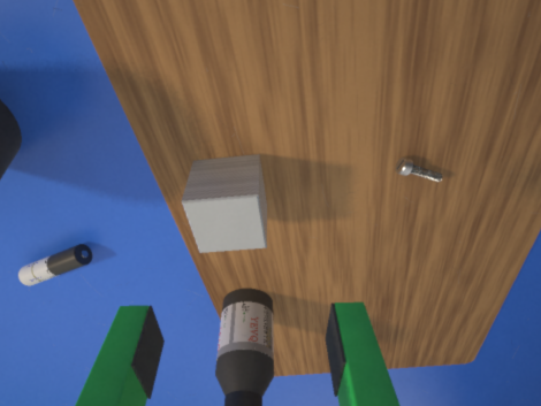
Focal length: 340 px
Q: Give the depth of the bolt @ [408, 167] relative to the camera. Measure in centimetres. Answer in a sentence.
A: The depth of the bolt @ [408, 167] is 21.9 centimetres.
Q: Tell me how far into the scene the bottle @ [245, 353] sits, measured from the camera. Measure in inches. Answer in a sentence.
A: Relative to the camera, the bottle @ [245, 353] sits at a depth of 10.7 inches.
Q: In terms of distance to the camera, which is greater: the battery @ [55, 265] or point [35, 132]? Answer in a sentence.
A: Between the battery @ [55, 265] and point [35, 132], the one lying at greater depth is the battery @ [55, 265].
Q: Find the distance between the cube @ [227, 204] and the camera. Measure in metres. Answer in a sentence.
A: From where the picture was taken, the cube @ [227, 204] is about 0.193 metres away.
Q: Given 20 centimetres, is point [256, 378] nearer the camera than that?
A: no
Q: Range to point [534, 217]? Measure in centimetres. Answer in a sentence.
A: Point [534, 217] appears at a camera distance of 26.4 centimetres.
